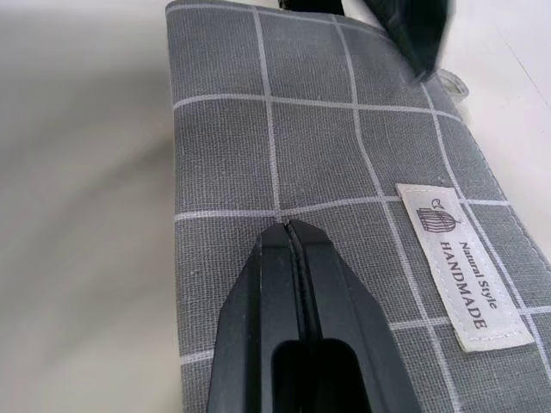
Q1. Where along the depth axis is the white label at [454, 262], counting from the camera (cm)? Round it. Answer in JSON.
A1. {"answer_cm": 10}

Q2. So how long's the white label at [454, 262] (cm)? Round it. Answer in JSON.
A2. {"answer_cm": 6}

